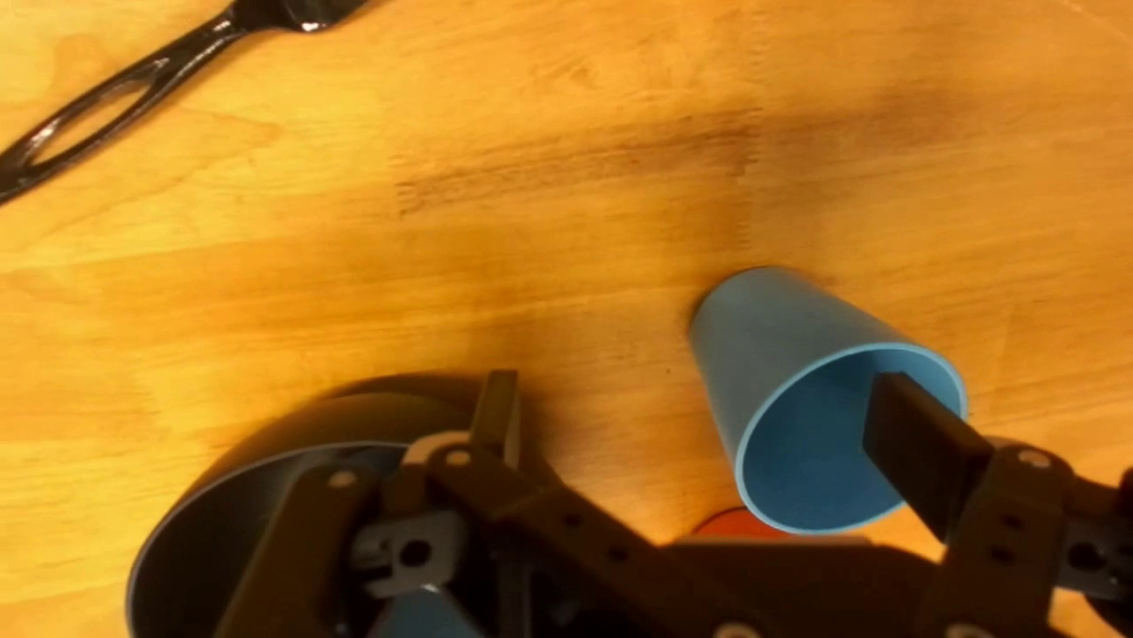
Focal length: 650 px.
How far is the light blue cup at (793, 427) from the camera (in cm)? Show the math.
Real size ≈ 7.4 cm
Edges: (748, 507), (861, 311)
Size in pixels = √((861 − 748)² + (507 − 311)²) = 226 px
Depth = focal length × real size ÷ size in pixels = 650 × 7.4 ÷ 226 = 21.3 cm
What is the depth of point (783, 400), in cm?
27.2
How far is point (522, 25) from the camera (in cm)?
21.3
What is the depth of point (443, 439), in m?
0.120
